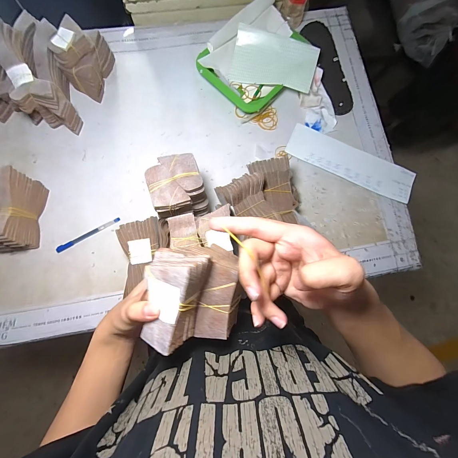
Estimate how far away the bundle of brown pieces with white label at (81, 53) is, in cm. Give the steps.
Edge pixels: (50, 38), (109, 74)
Real size across the line of sight ≈ 15.4 cm
Size in the image = √((109 - 50)² + (74 - 38)²) = 69 px
Focal length ≈ 240 px
Distance from the camera = focal length · real size / size in the image = 240 · 15.4 / 69 = 53.6 cm
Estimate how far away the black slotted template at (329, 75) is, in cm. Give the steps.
Edge pixels: (311, 21), (350, 111)
Real size across the line of sight ≈ 25.8 cm
Size in the image = √((350 - 311)² + (111 - 21)²) = 98 px
Distance from the camera = focal length · real size / size in the image = 240 · 25.8 / 98 = 63.2 cm
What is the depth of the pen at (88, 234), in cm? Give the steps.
Edge pixels: (55, 251), (120, 218)
Real size across the line of sight ≈ 15.8 cm
Size in the image = √((120 - 55)² + (251 - 218)²) = 73 px
Distance from the camera = focal length · real size / size in the image = 240 · 15.8 / 73 = 51.9 cm
